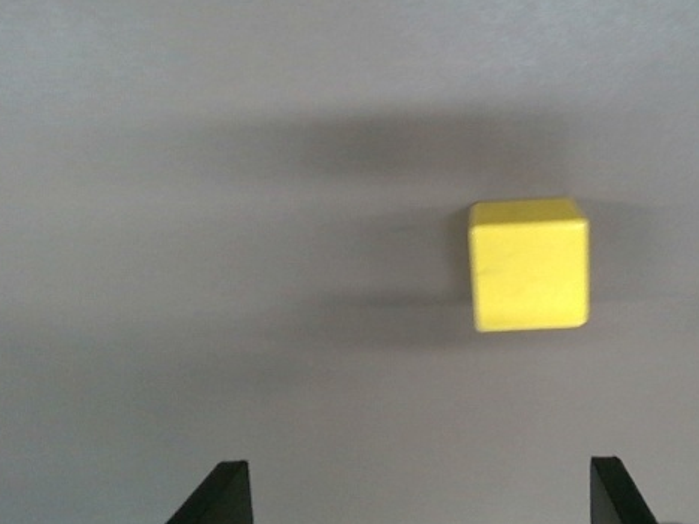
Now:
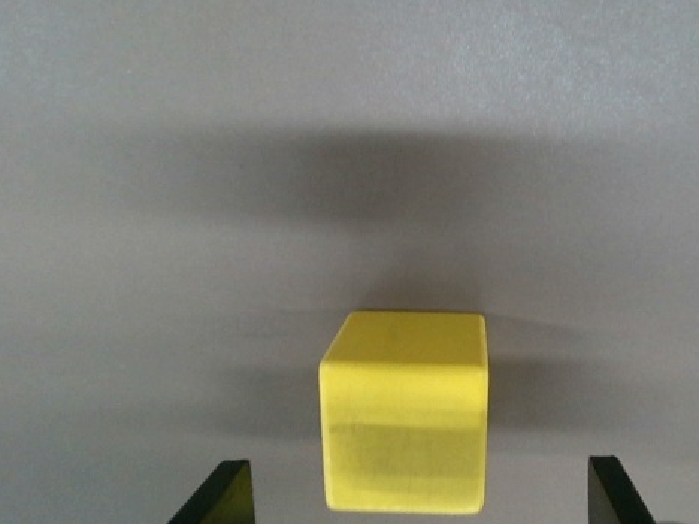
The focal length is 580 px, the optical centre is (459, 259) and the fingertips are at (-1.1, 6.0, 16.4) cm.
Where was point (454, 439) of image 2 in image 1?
[567, 271]
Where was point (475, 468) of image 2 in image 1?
[582, 291]
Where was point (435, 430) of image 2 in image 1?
[553, 266]
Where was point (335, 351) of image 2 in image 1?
[478, 221]
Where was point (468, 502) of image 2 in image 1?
[577, 317]
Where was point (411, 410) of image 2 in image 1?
[537, 253]
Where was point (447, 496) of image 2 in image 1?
[563, 313]
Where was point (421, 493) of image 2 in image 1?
[545, 312]
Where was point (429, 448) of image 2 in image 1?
[549, 279]
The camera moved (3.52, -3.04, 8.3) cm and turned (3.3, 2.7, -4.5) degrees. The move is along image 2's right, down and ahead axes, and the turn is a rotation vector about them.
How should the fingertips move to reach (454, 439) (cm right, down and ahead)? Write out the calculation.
In image 1: (567, 271)
Lens distortion: small
With the camera's turn undone = (567, 271) rotated by (-3.3, -2.7, 4.5) degrees = (537, 312)
Shift in y = 312 - 439 = -127 px
Pixels from centre = 312 - 259 = 53 px
Depth = (focal length * move down - pixels from centre * move ahead) / shift = (580 * (-3.04) - 53 * 8.3) / (-127) = (-1763.2 - 439.9) / (-127) = -2203.1 / (-127) = 17.3 cm
Right of the camera = (x - centre x) * depth / focal length = (454 - 459) * 17.3 / 580 = -0.1 cm
Down from the camera = (y - centre y) * depth / focal length = (439 - 259) * 17.3 / 580 = 5.4 cm
Offset = (right, down, depth) - fingertips = (-0.1, 5.4, 17.3) - (-1.1, 6.0, 16.4) = (1.0, -0.6, 0.9) cm
Between the fingers? maybe
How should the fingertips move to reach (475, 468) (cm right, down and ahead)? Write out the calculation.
In image 1: (582, 291)
Lens distortion: small
With the camera's turn undone = (582, 291) rotated by (-3.3, -2.7, 4.5) degrees = (550, 333)
Shift in y = 333 - 468 = -135 px
Pixels from centre = 333 - 259 = 74 px
Depth = (focal length * move down - pixels from centre * move ahead) / shift = (580 * (-3.04) - 74 * 8.3) / (-135) = (-1763.2 - 614.2) / (-135) = -2377.4 / (-135) = 17.6 cm
Right of the camera = (x - centre x) * depth / focal length = (475 - 459) * 17.6 / 580 = 0.5 cm
Down from the camera = (y - centre y) * depth / focal length = (468 - 259) * 17.6 / 580 = 6.3 cm
Offset = (right, down, depth) - fingertips = (0.5, 6.3, 17.6) - (-1.1, 6.0, 16.4) = (1.6, 0.3, 1.2) cm
Between the fingers? maybe
